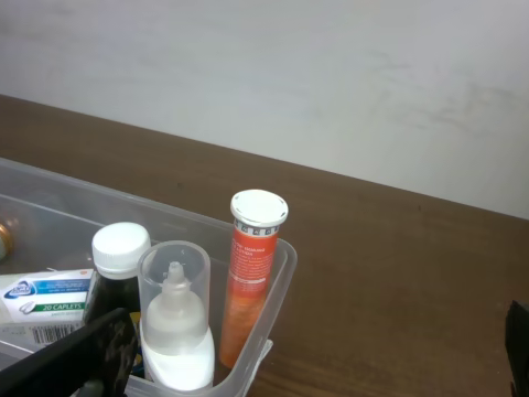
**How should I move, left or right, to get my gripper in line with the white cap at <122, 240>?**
Left.

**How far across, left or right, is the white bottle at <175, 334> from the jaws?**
Left 2.3 inches.

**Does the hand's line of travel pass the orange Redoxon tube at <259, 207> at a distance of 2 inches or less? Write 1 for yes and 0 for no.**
1

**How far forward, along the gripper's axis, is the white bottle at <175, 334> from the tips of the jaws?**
About 1.9 inches.

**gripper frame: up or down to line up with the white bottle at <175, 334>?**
Down.

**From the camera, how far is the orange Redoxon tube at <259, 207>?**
About 8.5 inches.

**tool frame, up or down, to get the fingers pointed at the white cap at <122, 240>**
Down.

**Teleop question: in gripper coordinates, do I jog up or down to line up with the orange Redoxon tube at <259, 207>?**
Down.

